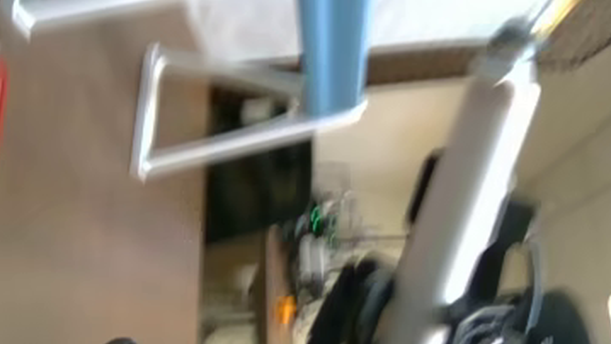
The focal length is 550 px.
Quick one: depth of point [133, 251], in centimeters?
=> 67.5 centimeters
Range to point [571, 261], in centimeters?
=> 384.3 centimeters
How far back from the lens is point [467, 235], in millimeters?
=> 249 millimeters
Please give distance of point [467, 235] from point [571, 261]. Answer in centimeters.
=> 409.8 centimeters
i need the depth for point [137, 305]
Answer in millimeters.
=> 687 millimeters
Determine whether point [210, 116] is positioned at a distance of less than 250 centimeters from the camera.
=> Yes
